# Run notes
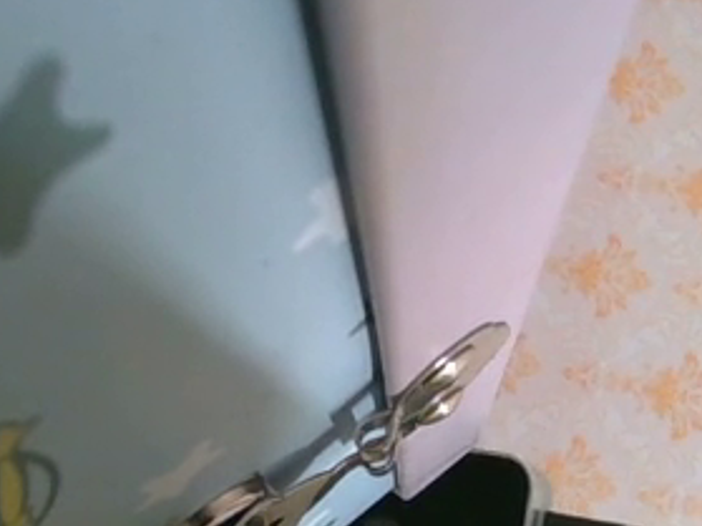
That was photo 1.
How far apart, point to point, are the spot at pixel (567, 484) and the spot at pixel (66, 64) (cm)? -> Between the spot at pixel (567, 484) and the spot at pixel (66, 64), the distance is 66.9 centimeters.
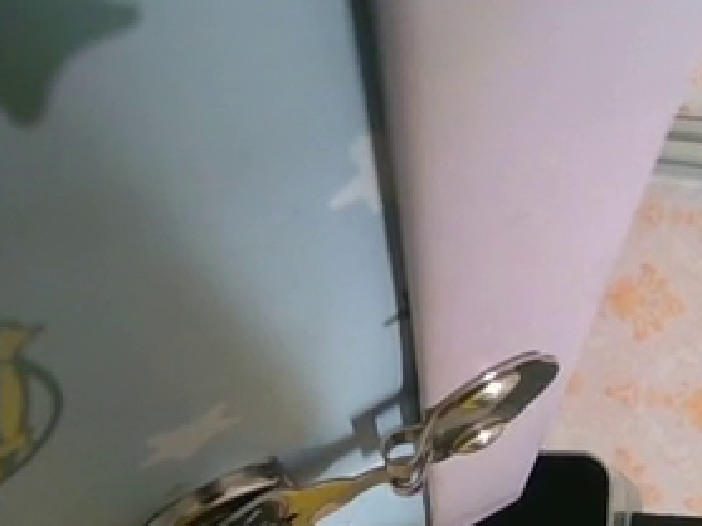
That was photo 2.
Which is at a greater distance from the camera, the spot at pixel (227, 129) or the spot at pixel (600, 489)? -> Looking at the spot at pixel (227, 129) and the spot at pixel (600, 489), the one further back is the spot at pixel (600, 489).
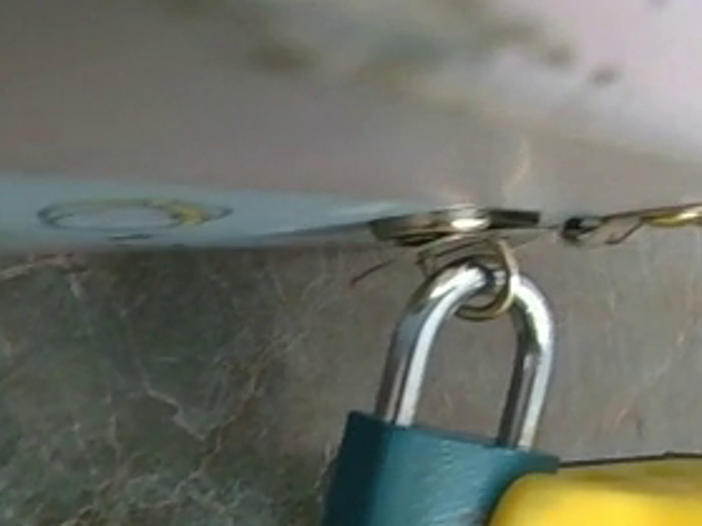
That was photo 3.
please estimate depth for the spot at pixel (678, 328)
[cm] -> From the lens, the spot at pixel (678, 328) is about 33.7 centimeters away.
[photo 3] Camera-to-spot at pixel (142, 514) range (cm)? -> The spot at pixel (142, 514) has a depth from the camera of 11.6 centimeters.
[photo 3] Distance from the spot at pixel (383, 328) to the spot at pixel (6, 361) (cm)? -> The segment joining the spot at pixel (6, 361) and the spot at pixel (383, 328) has a length of 8.1 centimeters.
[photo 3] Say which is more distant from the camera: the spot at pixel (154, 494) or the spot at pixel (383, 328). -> Of the spot at pixel (154, 494) and the spot at pixel (383, 328), the camera is farther from the spot at pixel (383, 328).
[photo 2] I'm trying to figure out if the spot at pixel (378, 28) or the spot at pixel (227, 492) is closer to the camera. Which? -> Measured from the camera, the closer of the spot at pixel (378, 28) and the spot at pixel (227, 492) is the spot at pixel (378, 28).
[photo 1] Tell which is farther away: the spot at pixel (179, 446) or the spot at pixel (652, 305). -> For the spot at pixel (179, 446) versus the spot at pixel (652, 305), the deeper object is the spot at pixel (652, 305).
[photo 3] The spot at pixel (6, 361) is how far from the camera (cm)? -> The spot at pixel (6, 361) is at a depth of 10.1 centimeters.
